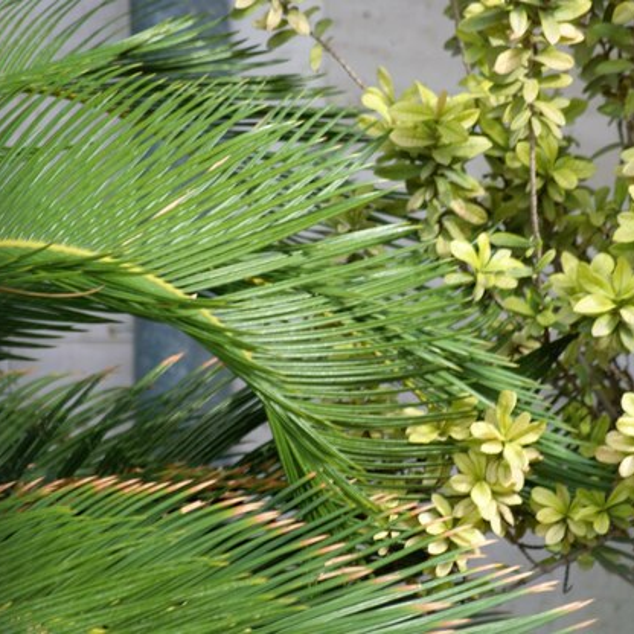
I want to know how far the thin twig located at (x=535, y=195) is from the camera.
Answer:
195 centimetres
